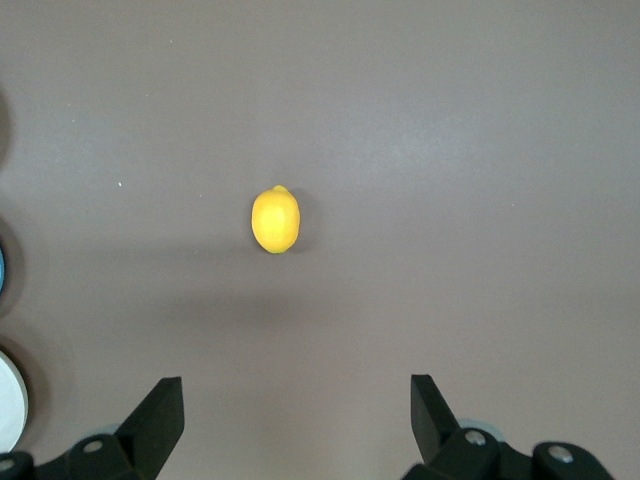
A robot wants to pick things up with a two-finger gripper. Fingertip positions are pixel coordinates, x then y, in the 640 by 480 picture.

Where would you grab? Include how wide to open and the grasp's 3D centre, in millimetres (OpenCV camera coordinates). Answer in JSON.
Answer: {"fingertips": [[247, 219], [307, 219]], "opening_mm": 84, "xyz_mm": [-62, -30, 536]}

